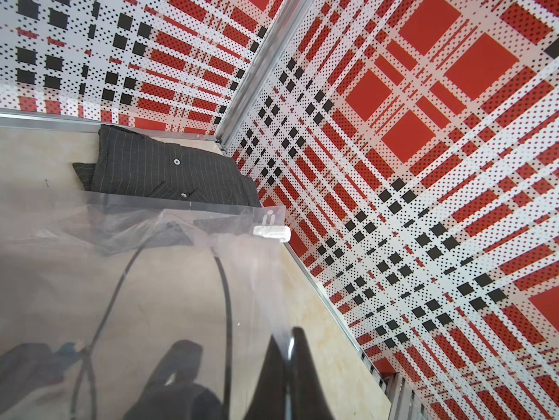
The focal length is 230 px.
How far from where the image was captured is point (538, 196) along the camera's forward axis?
360mm

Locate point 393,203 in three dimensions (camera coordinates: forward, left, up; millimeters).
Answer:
(485, -239, 12)

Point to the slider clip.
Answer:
[271,233]

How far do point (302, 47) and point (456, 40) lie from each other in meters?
0.30

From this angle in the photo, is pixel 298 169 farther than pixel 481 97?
Yes

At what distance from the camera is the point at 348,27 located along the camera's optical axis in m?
0.48

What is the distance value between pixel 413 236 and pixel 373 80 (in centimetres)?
30.7

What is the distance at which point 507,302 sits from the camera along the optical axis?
40.2 cm

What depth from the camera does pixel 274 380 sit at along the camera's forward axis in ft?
0.23

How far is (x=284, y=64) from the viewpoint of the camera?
1.890ft

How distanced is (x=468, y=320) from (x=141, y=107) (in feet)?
2.55

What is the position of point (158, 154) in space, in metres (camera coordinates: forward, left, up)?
(0.463, 0.235, 0.102)

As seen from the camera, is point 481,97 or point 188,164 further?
point 188,164

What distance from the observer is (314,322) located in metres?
0.47

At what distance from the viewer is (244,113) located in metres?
0.66

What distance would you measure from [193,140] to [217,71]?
0.16 meters

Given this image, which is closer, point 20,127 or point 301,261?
point 20,127

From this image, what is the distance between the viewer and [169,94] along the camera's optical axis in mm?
530
